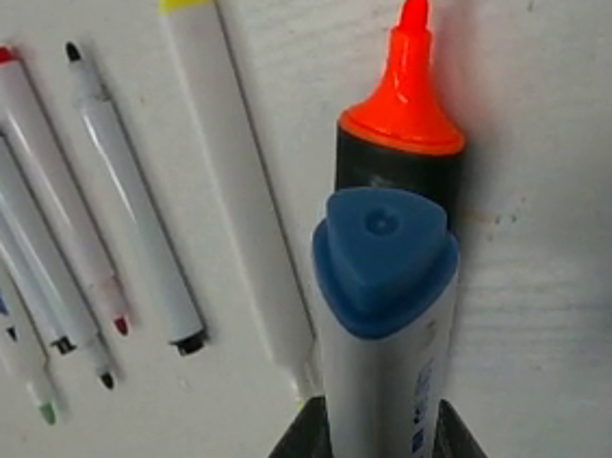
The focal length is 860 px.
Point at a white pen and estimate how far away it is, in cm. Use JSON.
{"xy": [163, 274], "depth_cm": 23.1}
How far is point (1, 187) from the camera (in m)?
0.25
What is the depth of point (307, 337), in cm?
21.4
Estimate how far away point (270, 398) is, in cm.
23.0
